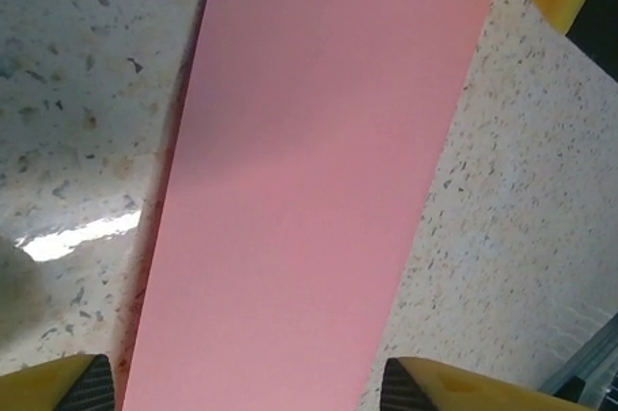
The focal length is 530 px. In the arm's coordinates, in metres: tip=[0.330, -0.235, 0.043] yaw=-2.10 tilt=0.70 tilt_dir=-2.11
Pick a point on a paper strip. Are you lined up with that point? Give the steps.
Paper strip: at (321, 162)
Spot straight below the gripper: (151, 293)
Gap right in the picture ≈ 0.051 m
Gap up in the picture ≈ 0.017 m
Picture right, in the arm's axes = (cos(yaw), sin(yaw)) = (cos(-2.10), sin(-2.10)) = (-0.505, -0.863)
Picture up, in the arm's axes = (-sin(yaw), cos(yaw)) = (0.863, -0.505)
Move = gap right × picture right + gap up × picture up = 0.051 × (-0.505, -0.863) + 0.017 × (0.863, -0.505) = (-0.011, -0.053) m
Target = tip + move = (0.330, -0.235) + (-0.011, -0.053) = (0.319, -0.288) m
Distance to move = √((-0.011)² + (-0.053)²) = 0.054 m
Lined up (within 0.02 m)? 0.054 ≥ 0.02, so no
